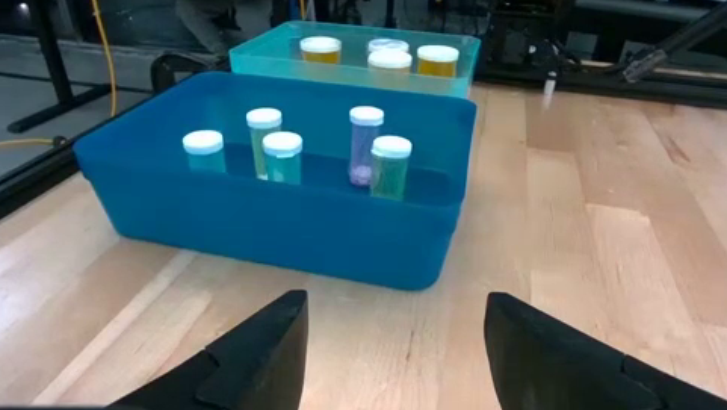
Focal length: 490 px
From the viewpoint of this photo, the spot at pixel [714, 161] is 498 millimeters away.
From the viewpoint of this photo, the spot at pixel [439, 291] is 317 millimeters away.
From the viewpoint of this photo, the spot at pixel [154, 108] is 393 millimeters away.
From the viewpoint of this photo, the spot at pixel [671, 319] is 302 millimeters away.
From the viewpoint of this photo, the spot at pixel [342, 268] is 314 millimeters away.
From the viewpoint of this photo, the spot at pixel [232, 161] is 457 millimeters away.
